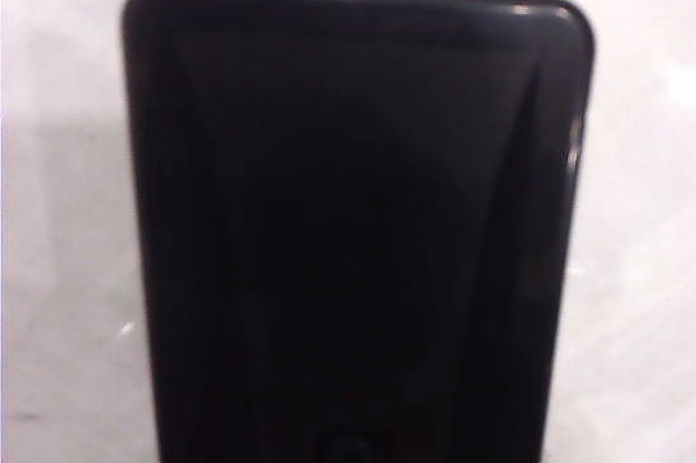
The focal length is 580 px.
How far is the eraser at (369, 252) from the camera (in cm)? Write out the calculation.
Actual size ≈ 4.8 cm
Endpoints: (141, 252), (567, 252)
Size in the image = 567 - 141 = 426 px
Depth = focal length · actual size / size in the image = 580 · 4.8 / 426 = 6.5 cm
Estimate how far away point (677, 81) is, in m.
0.095
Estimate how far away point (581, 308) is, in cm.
10.7
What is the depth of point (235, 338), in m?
0.067
